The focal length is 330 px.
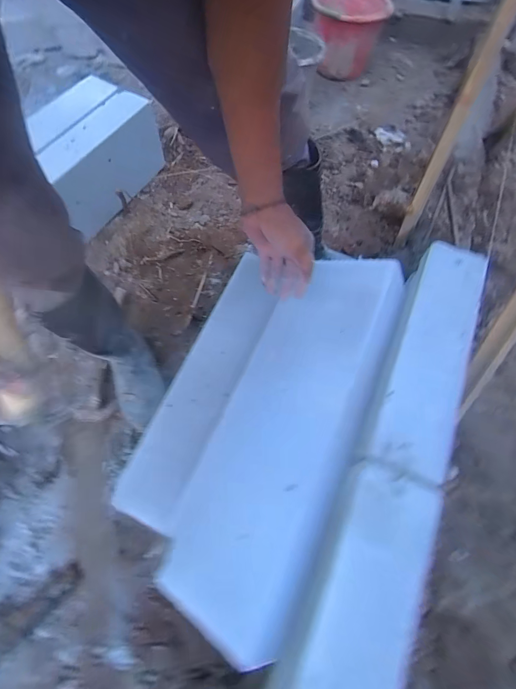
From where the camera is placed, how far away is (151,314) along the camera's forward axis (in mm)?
866

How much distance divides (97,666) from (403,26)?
225.6 centimetres

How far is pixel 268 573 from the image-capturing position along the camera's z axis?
422mm

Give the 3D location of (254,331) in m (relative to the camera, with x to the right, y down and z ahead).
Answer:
(-0.008, -0.025, 0.645)

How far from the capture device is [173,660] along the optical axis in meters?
0.603

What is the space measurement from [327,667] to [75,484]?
1.926 feet

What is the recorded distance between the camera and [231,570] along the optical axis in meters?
0.441

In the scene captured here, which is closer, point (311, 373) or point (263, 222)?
point (263, 222)

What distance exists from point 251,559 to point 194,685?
0.365 metres

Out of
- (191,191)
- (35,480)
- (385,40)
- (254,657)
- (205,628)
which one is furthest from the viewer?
(385,40)

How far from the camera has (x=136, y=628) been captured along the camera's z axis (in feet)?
2.040

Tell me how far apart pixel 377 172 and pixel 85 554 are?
1.227 meters

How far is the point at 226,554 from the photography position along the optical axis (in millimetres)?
452

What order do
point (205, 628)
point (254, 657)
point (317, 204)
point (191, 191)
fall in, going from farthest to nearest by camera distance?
point (191, 191)
point (317, 204)
point (205, 628)
point (254, 657)

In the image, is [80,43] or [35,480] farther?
[80,43]

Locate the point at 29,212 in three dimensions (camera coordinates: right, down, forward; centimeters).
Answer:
(-23.6, -13.6, 34.3)

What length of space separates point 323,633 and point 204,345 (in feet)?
1.612

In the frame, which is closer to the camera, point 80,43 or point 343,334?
point 343,334

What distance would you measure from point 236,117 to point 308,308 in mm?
331

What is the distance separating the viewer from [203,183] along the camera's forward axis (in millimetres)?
1051

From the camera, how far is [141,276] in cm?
91.2

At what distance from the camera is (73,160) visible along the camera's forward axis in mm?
814

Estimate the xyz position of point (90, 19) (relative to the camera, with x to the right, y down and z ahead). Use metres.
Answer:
(-0.177, -0.343, 0.352)
